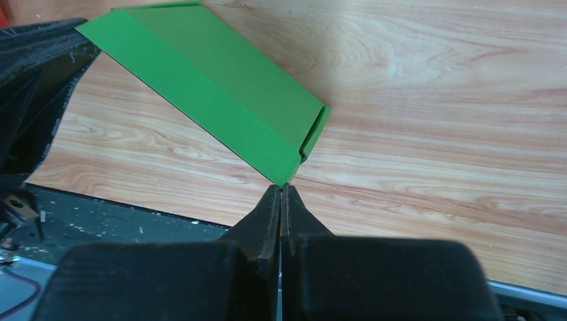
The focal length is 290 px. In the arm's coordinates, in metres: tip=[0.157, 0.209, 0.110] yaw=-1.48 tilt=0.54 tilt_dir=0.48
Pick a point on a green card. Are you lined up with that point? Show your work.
Green card: pixel (172, 43)
Going straight down, the gripper lands at: (300, 137)
Error right in the image ≈ -0.058 m
Error up in the image ≈ 0.074 m
Image right, in the arm's axes = (cos(yaw), sin(yaw)) = (cos(-1.48), sin(-1.48)) = (0.091, -0.996)
Image up, in the arm's axes = (-sin(yaw), cos(yaw)) = (0.996, 0.091)
Move = error right × image right + error up × image up = -0.058 × (0.091, -0.996) + 0.074 × (0.996, 0.091) = (0.068, 0.065) m
New position = tip + move = (0.157, 0.209) + (0.068, 0.065) = (0.225, 0.274) m
Length of the move = √(0.068² + 0.065²) = 0.094 m
Lined up (within 0.02 m)? 0.094 ≥ 0.02, so no
